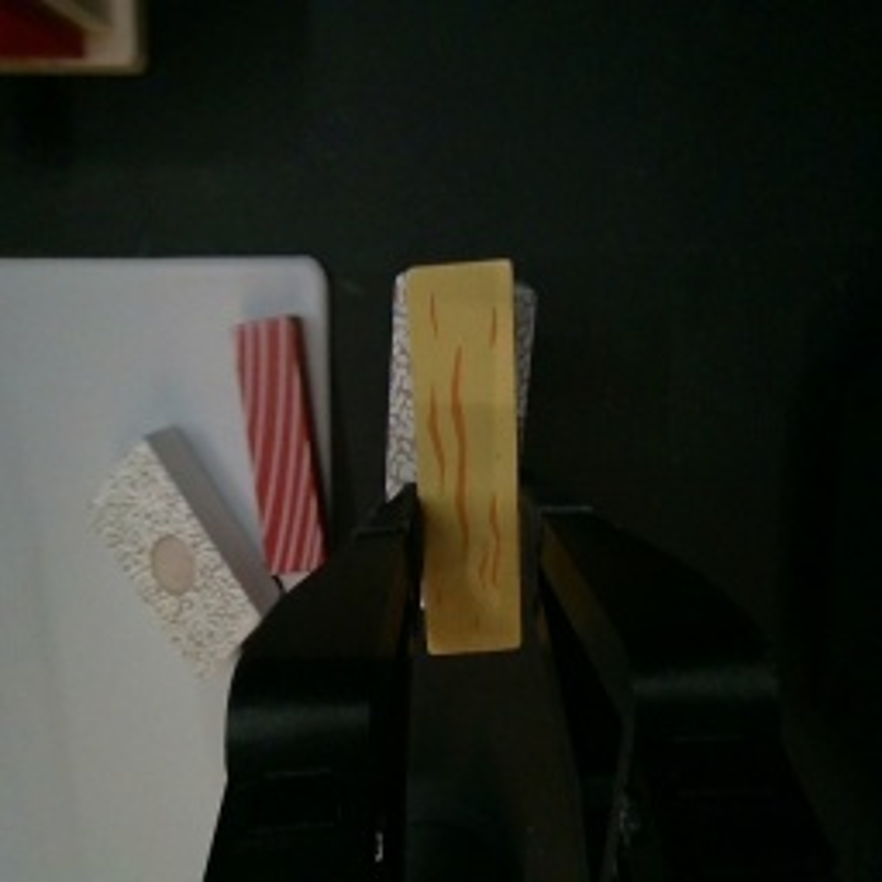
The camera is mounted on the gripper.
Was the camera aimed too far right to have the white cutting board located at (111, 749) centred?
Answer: yes
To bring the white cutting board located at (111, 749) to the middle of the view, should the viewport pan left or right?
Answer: left
